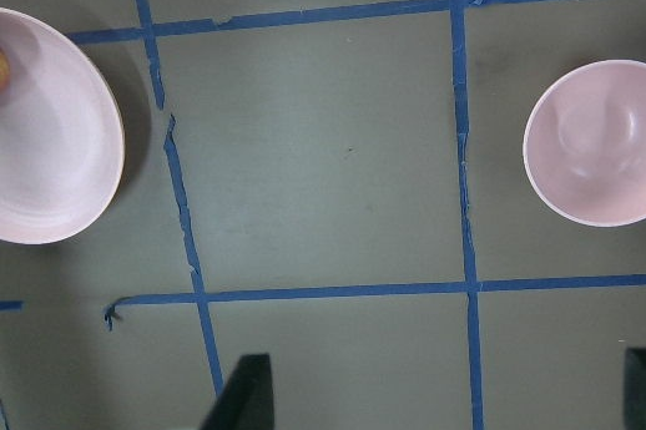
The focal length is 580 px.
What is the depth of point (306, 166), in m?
0.478
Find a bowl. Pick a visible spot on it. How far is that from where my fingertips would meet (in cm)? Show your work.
Where the fingertips would meet: at (444, 364), depth: about 16.0 cm
Bowl: at (610, 142), depth: about 44.7 cm
Forward = object depth - fingertip depth = 44.7 - 16.0 = 28.7 cm
Right of the fingertips: about 15.0 cm
Down from the fingertips: about -6.9 cm
Distance = sqrt(forward^2 + right^2 + down^2) = sqrt(28.7^2 + 15.0^2 + (-6.9)^2) = 33.1 cm
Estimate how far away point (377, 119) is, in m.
0.462
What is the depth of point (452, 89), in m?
0.451
